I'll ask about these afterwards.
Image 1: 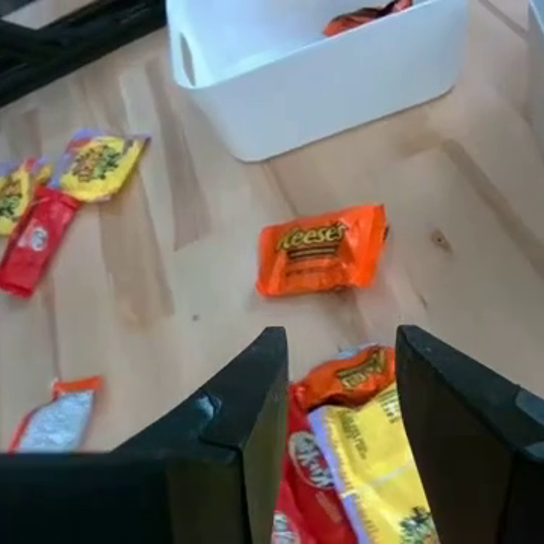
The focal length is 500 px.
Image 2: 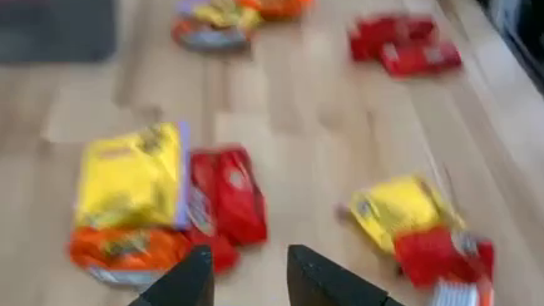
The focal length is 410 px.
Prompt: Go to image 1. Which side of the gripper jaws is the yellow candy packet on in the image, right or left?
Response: left

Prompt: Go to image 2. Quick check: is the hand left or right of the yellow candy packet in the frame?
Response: left

